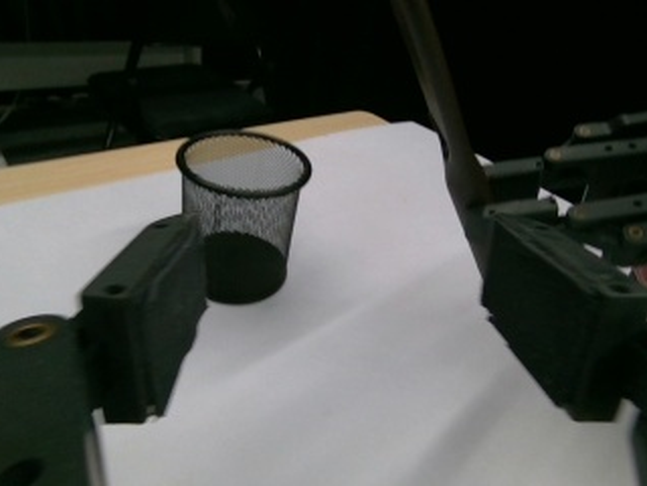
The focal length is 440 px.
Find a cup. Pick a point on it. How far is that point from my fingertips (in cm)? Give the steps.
Where the fingertips would meet: at (356, 250), depth ≈ 11.2 cm
Cup: at (243, 169), depth ≈ 33.7 cm
Ahead = object depth - fingertip depth = 33.7 - 11.2 = 22.5 cm
Right of the fingertips ≈ -6.6 cm
Down from the fingertips ≈ -5.8 cm
Straight-line distance = sqrt(ahead^2 + right^2 + down^2) = sqrt(22.5^2 + (-6.6)^2 + (-5.8)^2) = 24.2 cm
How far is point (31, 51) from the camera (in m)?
1.379
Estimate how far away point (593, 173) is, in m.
0.221
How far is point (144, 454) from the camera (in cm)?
23.0
